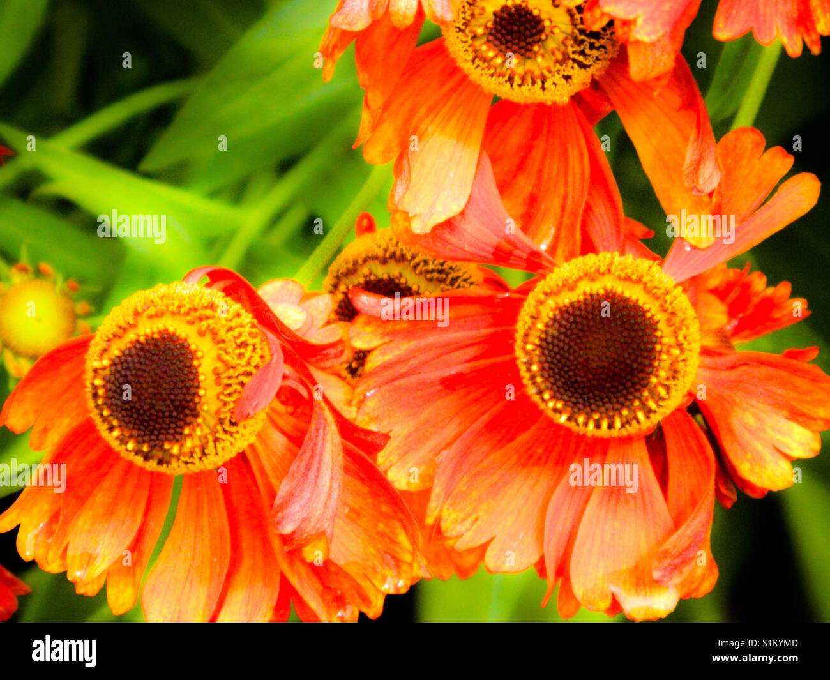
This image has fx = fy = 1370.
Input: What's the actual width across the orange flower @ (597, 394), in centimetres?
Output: 5.1 cm
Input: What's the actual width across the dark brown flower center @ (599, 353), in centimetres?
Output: 1.3 cm
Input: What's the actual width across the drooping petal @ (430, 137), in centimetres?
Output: 1.1 cm
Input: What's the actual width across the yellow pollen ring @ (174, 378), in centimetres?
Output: 2.0 cm
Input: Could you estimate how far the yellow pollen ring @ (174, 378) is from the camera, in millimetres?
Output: 143 mm
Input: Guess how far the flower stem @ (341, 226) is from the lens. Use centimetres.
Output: 15.2 cm
